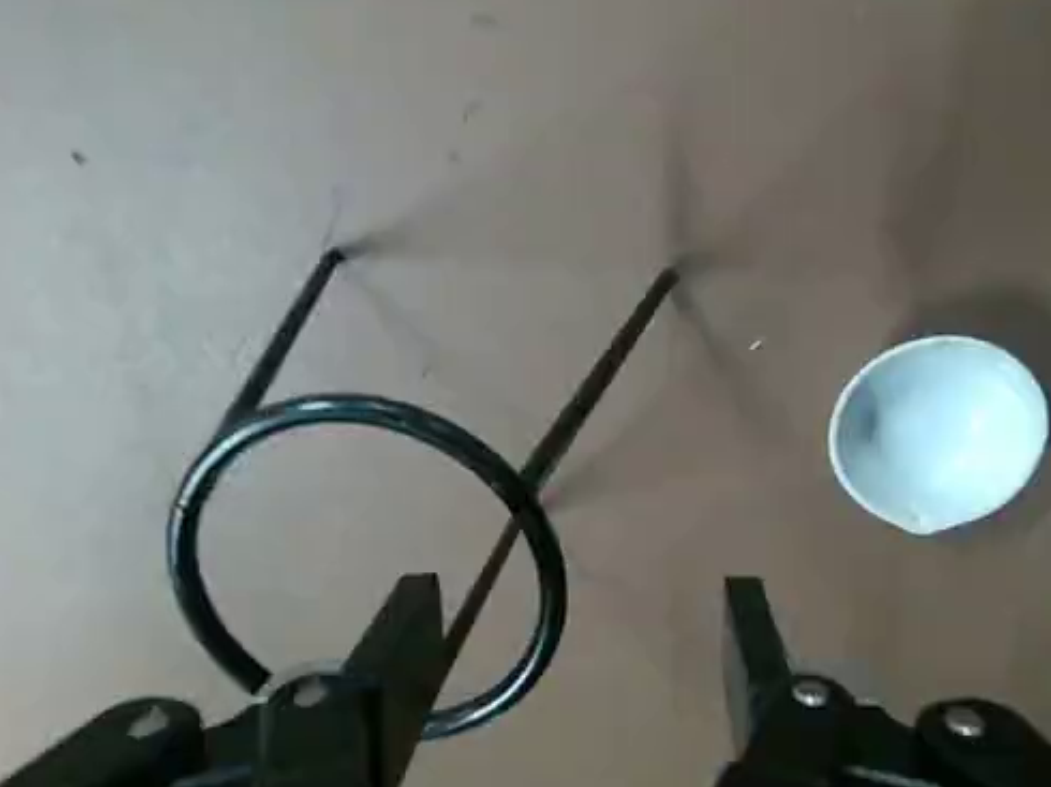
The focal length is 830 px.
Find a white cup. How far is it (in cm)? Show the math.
Position in the image: (940, 423)
Endpoints: (863, 507), (1013, 357)
Size in the image = √((1013 - 863)² + (507 - 357)²) = 212 px
Actual size ≈ 6.5 cm
Distance = focal length · actual size / size in the image = 830 · 6.5 / 212 = 25.4 cm
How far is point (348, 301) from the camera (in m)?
0.278
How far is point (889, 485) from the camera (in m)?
0.268
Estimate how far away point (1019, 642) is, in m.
0.304
